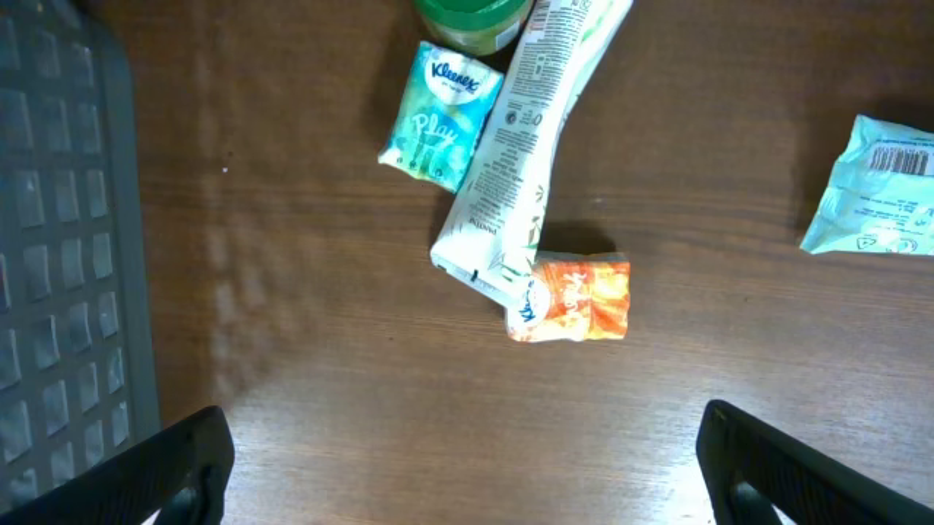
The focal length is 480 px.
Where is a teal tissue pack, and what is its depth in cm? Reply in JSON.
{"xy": [453, 88], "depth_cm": 26.7}
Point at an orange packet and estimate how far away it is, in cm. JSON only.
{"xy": [575, 298], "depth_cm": 29.0}
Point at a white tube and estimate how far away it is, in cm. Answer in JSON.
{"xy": [485, 247], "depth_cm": 28.0}
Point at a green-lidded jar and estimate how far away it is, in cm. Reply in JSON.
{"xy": [475, 24], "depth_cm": 22.4}
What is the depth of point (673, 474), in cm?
33.5
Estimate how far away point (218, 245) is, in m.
0.33
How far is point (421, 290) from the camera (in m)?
0.32
